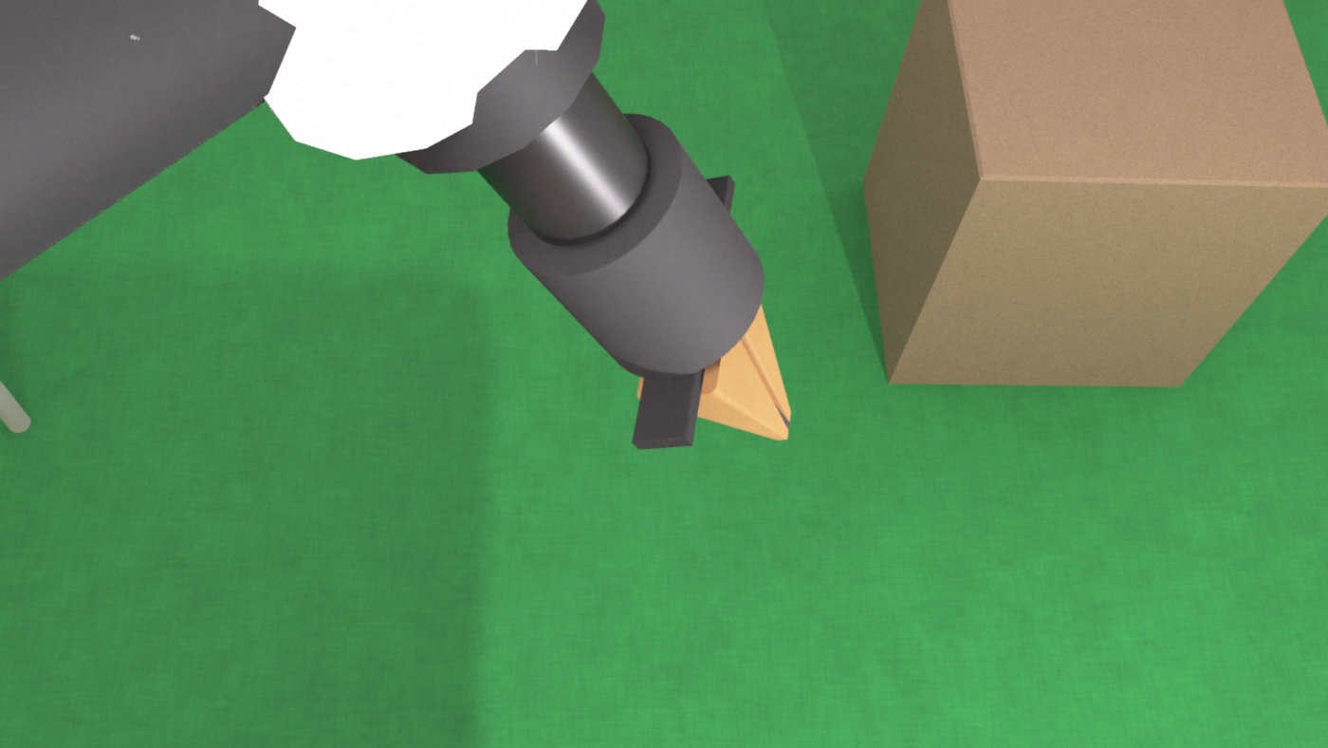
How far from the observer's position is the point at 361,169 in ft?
6.487

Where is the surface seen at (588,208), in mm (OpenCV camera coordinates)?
(-21, -47, 365)

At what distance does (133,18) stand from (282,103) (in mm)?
48

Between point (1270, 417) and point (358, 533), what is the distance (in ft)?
4.262

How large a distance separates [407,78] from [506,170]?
63 mm

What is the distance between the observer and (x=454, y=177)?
198.2 cm

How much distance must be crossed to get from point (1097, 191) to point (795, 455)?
550 millimetres

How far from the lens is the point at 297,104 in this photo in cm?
27.3

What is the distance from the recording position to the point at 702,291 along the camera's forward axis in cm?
39.5

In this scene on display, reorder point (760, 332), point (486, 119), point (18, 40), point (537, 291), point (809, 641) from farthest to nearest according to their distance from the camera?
point (537, 291), point (809, 641), point (760, 332), point (486, 119), point (18, 40)

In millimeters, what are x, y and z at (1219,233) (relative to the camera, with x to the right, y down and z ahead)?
(664, -167, 1542)

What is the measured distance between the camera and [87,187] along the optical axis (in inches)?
9.07

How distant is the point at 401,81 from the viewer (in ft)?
0.948

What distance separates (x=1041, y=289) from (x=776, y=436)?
1.230 m

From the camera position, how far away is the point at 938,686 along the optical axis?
1638 mm

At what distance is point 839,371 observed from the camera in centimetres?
185.7

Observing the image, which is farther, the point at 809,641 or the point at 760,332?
the point at 809,641

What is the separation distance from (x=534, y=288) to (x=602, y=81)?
0.415 meters

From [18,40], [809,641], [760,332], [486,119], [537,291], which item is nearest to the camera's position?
[18,40]

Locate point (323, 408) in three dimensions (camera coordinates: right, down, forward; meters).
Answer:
(-0.467, 0.048, 1.773)

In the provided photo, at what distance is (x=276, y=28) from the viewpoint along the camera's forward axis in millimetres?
252

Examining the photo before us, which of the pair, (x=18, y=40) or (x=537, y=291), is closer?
(x=18, y=40)
